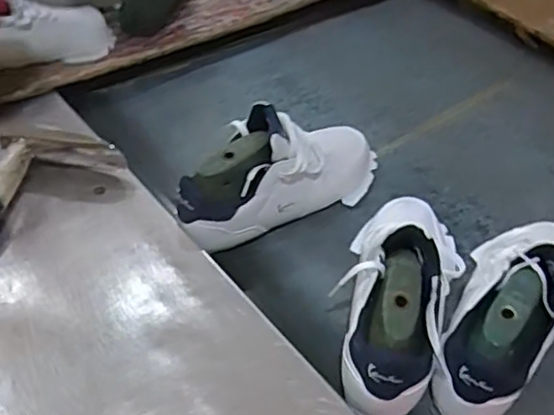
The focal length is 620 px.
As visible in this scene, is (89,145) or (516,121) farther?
(516,121)

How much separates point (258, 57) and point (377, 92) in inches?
7.53

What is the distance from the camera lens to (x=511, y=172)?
0.827m

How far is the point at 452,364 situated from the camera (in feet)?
1.788

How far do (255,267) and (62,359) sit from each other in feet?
0.784

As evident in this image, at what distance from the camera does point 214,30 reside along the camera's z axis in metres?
0.965

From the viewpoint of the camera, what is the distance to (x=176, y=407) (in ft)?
1.737

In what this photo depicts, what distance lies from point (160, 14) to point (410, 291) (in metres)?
0.614

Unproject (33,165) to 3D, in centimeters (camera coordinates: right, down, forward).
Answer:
(-28.5, -4.9, 73.6)

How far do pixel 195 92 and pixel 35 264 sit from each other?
35.8 cm

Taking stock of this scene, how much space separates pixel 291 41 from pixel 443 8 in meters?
0.304

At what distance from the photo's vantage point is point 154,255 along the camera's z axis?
25.30 inches

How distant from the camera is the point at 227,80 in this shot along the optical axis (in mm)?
912

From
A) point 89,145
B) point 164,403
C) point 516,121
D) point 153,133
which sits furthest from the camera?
point 516,121

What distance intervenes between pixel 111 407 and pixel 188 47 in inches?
23.06

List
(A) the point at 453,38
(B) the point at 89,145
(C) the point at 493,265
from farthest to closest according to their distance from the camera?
(A) the point at 453,38 → (B) the point at 89,145 → (C) the point at 493,265

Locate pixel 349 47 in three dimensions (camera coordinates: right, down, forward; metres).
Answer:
(0.118, -0.259, 1.011)

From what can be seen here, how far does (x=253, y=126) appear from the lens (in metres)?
0.692

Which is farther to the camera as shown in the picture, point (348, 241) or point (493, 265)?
point (348, 241)

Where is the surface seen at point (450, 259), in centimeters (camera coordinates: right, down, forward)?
(17.5, 5.2, 62.2)

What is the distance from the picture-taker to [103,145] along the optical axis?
2.357 feet

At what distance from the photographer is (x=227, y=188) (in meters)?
0.666
